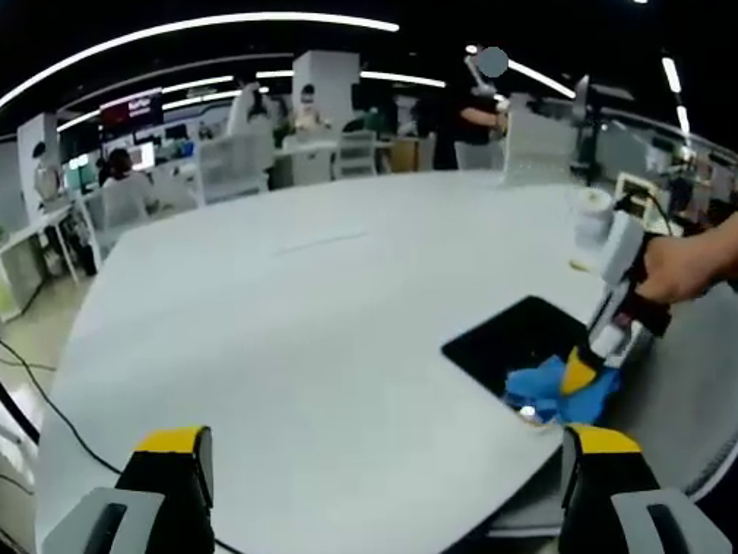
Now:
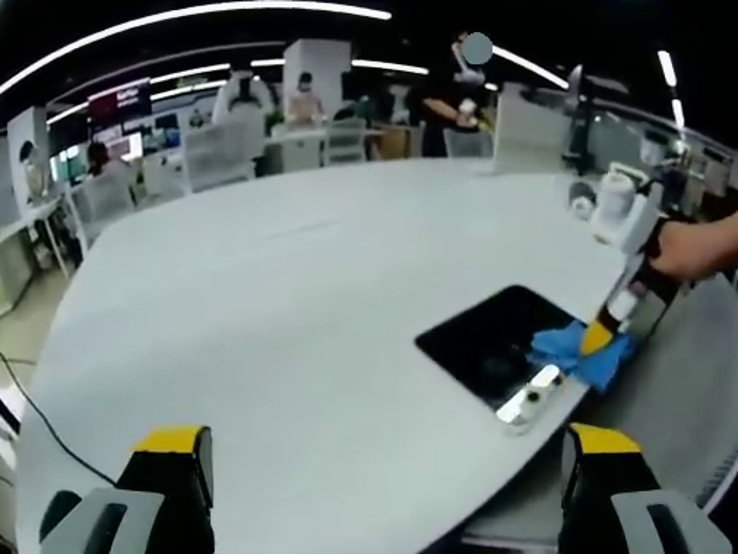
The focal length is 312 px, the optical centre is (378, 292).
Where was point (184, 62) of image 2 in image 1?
[195, 72]
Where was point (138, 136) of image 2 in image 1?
[150, 146]
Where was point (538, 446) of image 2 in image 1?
[558, 444]
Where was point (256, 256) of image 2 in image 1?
[280, 268]
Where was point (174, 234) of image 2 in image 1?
[194, 244]
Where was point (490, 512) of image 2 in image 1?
[515, 506]
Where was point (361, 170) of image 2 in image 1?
[373, 183]
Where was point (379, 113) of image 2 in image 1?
[387, 125]
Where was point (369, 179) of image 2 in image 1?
[381, 192]
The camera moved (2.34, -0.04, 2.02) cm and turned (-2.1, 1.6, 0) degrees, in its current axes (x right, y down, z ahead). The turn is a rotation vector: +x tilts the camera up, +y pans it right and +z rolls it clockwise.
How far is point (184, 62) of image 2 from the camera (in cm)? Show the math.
Same point in image 1: (195, 72)
Lens distortion: too large to triangulate
Depth ~ 259.6 cm
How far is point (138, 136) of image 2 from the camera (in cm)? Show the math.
Same point in image 1: (150, 146)
Lens distortion: too large to triangulate
Depth ~ 198.8 cm
